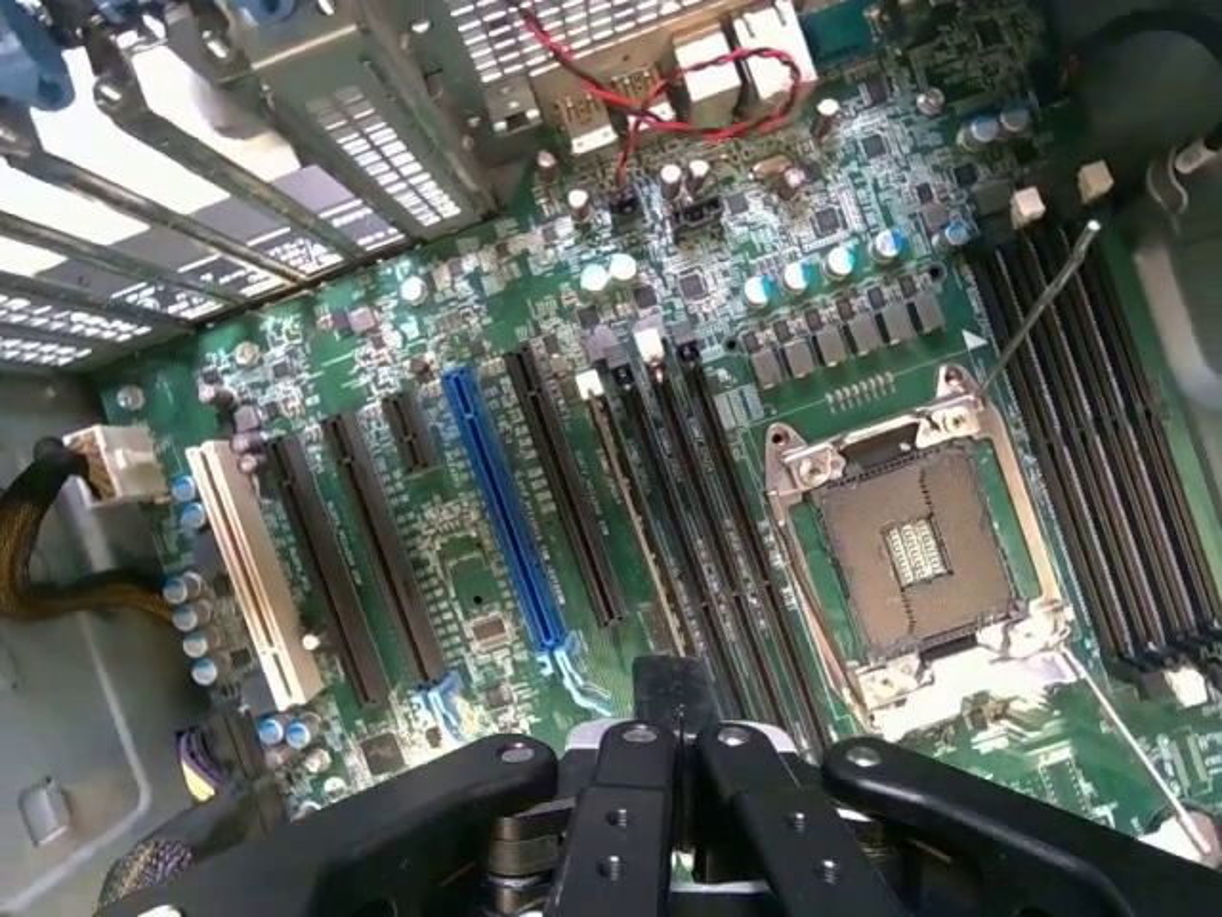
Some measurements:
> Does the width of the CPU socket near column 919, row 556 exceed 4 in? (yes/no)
no
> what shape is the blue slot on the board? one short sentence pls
It is a long, narrow straight bar.
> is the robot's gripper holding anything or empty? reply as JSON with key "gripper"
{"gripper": "empty"}
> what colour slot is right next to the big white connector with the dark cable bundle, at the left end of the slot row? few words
the white/cream slot
